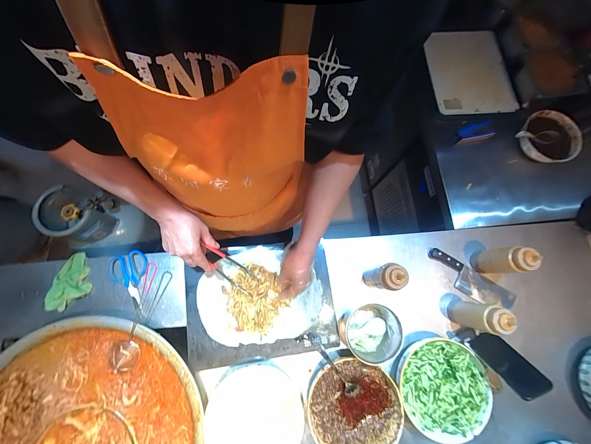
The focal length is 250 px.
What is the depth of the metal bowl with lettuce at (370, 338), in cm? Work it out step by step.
Opposite edges: (339, 334), (403, 334)
Actual span across the view ≈ 16.9 cm
Apparent span = 403 − 339 = 64 px
Distance = focal length × actual span / apparent span = 250 × 16.9 / 64 = 66.0 cm
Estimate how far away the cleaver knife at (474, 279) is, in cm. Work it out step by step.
Opposite edges: (427, 254), (513, 305)
Actual span across the view ≈ 29.0 cm
Apparent span = √((513 − 427)² + (305 − 254)²) = 100 px
Distance = focal length × actual span / apparent span = 250 × 29.0 / 100 = 72.5 cm
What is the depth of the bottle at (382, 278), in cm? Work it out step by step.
Opposite edges: (363, 273), (408, 280)
Actual span across the view ≈ 12.1 cm
Apparent span = √((408 − 363)² + (280 − 273)²) = 46 px
Distance = focal length × actual span / apparent span = 250 × 12.1 / 46 = 65.8 cm
